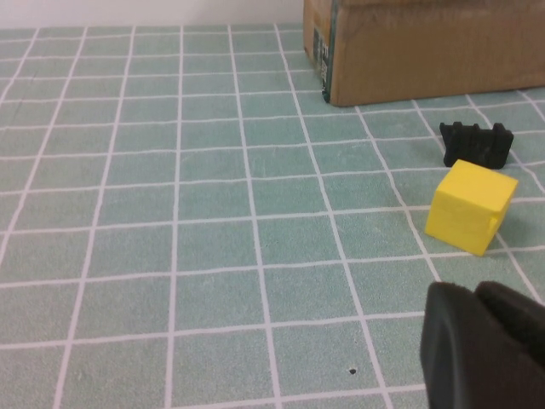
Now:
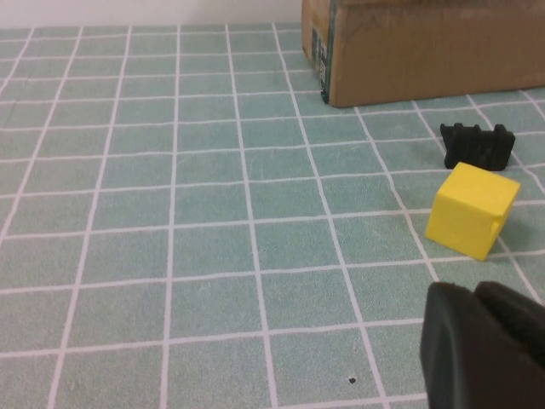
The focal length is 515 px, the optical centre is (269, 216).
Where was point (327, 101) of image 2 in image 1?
[328, 101]
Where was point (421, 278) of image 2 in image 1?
[421, 273]
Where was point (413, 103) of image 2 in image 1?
[413, 102]
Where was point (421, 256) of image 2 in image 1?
[420, 252]
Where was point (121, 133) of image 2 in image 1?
[125, 131]
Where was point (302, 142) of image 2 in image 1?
[304, 141]
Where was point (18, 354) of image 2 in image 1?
[26, 346]
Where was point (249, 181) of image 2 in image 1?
[252, 179]
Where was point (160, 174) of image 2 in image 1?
[164, 171]
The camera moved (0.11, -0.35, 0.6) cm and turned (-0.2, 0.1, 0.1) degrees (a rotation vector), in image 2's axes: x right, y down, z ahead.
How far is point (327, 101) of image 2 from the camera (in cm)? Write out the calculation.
Match in image 1: (328, 101)
Lens distortion: small
Without the rotation = (328, 101) rotated by (0.2, -0.1, -0.1) degrees = (327, 99)
Parallax in y = 99 - 101 = -2 px, too small to triangulate
Depth ≈ 43.7 cm
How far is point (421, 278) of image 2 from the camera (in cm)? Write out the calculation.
Match in image 1: (421, 273)
Lens distortion: small
Without the rotation = (421, 273) rotated by (0.2, -0.1, -0.1) degrees = (420, 271)
Parallax in y = 271 - 278 = -7 px, too small to triangulate
Depth ≈ 29.8 cm
